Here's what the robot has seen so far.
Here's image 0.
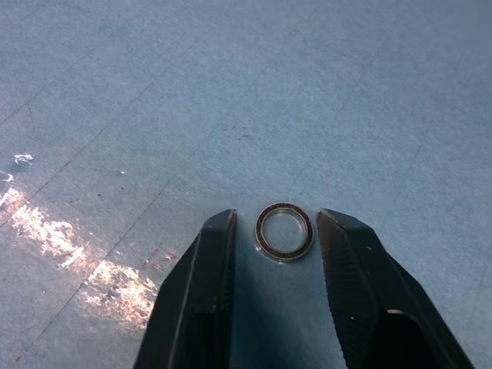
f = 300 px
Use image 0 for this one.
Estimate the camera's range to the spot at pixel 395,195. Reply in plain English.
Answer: Close to 120mm.
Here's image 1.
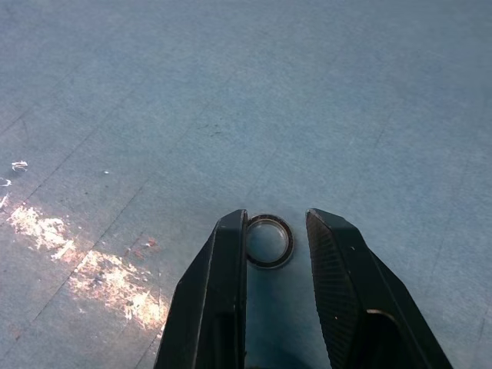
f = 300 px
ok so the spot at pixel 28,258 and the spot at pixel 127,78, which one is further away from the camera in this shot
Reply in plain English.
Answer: It's the spot at pixel 127,78.
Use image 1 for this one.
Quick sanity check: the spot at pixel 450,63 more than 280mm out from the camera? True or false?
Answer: false
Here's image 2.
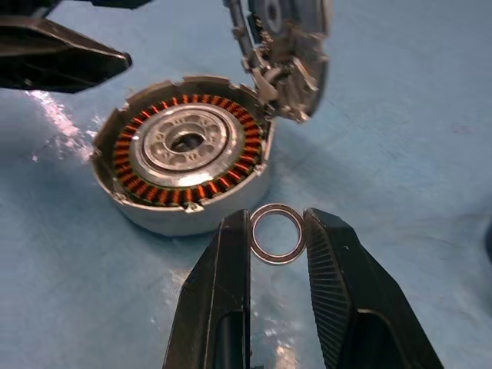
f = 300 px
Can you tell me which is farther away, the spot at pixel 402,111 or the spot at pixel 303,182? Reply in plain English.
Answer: My answer is the spot at pixel 402,111.
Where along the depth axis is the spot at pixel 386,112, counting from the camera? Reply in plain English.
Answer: Around 196mm.
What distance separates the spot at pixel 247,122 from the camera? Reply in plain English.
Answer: I'd say 170mm.
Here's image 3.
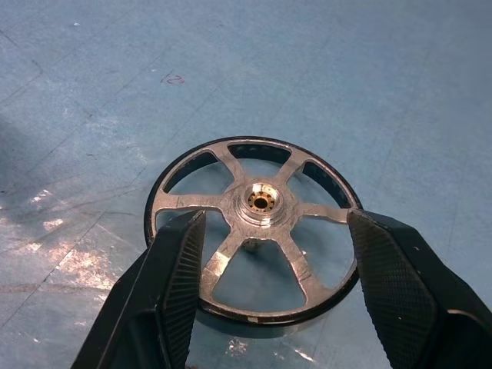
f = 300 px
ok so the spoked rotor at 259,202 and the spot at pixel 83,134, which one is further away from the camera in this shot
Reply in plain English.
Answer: The farther one is the spot at pixel 83,134.
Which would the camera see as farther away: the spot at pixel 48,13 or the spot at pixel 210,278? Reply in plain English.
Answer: That would be the spot at pixel 48,13.
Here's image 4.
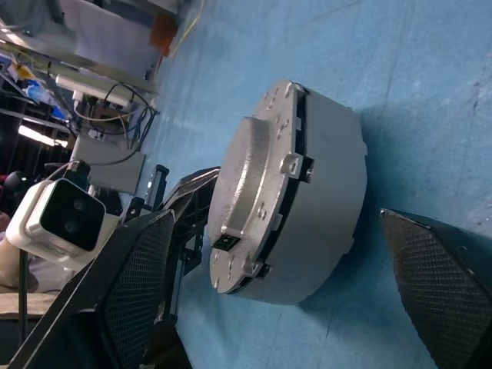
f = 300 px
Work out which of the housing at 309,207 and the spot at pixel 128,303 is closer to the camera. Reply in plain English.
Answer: Looks like the spot at pixel 128,303.
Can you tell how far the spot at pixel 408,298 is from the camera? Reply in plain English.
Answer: About 84mm from the camera.
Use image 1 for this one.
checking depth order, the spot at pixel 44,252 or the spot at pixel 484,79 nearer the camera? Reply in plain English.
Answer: The closer one is the spot at pixel 44,252.
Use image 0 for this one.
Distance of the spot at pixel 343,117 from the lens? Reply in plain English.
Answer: Somewhere near 133mm.
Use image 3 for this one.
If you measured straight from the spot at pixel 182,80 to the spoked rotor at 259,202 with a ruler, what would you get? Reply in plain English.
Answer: I get 98mm.
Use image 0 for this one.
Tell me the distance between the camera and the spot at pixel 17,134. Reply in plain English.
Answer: Looks like 115mm.
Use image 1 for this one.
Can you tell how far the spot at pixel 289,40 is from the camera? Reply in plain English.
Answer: Around 171mm.
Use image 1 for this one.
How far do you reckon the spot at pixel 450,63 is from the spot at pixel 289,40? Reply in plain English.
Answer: About 92mm, straight-line.
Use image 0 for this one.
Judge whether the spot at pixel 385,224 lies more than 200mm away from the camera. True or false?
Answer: false
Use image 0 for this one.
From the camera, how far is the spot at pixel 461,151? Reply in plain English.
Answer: That's 133mm.
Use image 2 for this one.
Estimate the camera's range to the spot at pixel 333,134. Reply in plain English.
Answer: Looks like 188mm.
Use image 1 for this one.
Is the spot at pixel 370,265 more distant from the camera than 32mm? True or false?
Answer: true
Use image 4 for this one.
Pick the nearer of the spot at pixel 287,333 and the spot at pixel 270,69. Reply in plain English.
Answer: The spot at pixel 287,333, I think.
